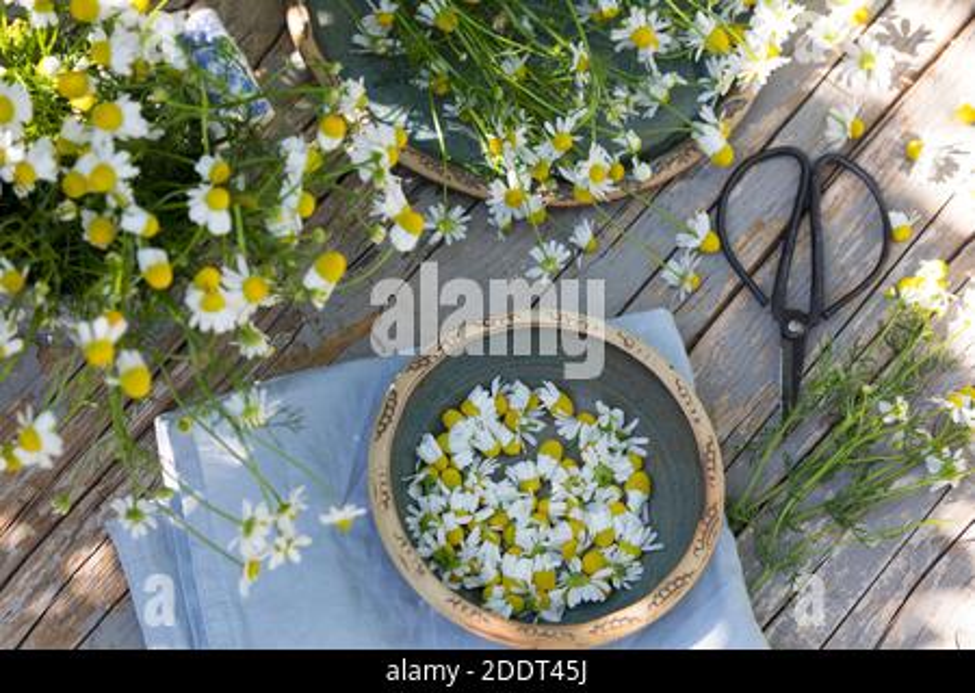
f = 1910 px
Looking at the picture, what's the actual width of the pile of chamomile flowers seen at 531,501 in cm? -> 14.9 centimeters
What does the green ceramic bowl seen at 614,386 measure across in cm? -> 20.4 centimeters
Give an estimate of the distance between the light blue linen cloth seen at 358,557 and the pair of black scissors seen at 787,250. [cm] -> 31.6 centimeters
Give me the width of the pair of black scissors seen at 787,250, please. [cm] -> 9.6 centimeters
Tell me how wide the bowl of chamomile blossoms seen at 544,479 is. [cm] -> 20.7 centimeters
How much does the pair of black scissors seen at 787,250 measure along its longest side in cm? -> 15.7 centimeters
